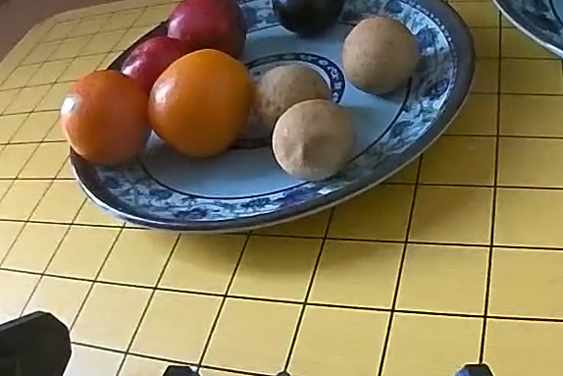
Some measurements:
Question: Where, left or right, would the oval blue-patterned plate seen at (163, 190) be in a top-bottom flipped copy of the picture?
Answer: left

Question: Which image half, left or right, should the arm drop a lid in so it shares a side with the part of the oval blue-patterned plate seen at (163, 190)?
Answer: left

